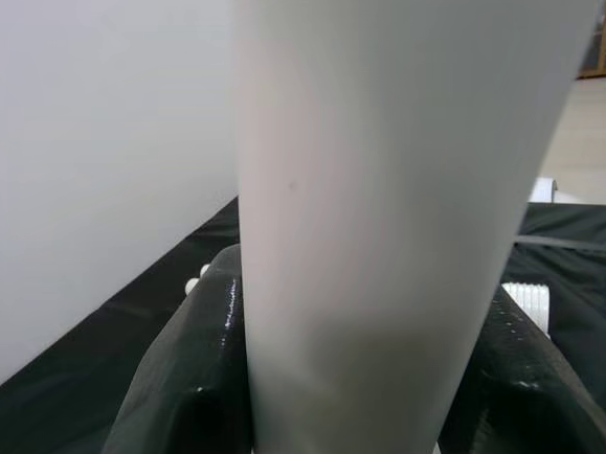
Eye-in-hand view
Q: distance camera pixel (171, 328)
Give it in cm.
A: Roughly 6.5 cm
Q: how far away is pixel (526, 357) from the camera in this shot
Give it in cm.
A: Roughly 6.1 cm
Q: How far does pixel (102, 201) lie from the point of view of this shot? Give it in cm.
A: Roughly 51.0 cm
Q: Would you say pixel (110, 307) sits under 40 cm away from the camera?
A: No
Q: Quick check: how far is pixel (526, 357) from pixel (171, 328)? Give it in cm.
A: Roughly 5.3 cm
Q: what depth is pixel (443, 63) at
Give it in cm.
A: Roughly 4.4 cm
